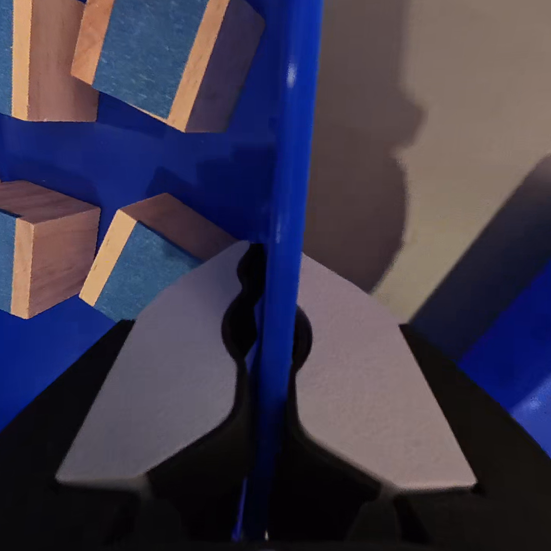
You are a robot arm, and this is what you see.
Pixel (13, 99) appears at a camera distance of 0.13 m.
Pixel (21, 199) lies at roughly 0.16 m from the camera.
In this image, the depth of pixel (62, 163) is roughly 0.17 m.
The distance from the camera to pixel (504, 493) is 0.06 m.
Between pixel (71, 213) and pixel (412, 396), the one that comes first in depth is pixel (412, 396).
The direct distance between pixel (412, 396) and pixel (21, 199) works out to 0.15 m.
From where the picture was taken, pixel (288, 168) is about 0.07 m away.
